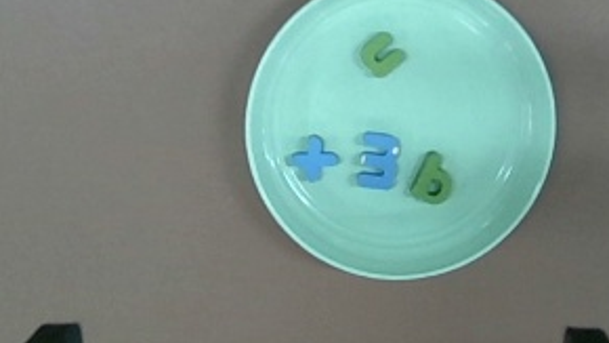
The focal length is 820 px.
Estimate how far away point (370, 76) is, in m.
0.54
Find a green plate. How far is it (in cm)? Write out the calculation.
Location: (402, 97)
Edges: (291, 235), (511, 14)
Apparent size = √((511 − 291)² + (235 − 14)²) = 312 px
Actual size ≈ 20.0 cm
Distance from the camera = focal length × actual size ÷ apparent size = 820 × 20.0 ÷ 312 = 52.6 cm
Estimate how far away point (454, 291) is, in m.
0.56
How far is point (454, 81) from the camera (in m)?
0.54
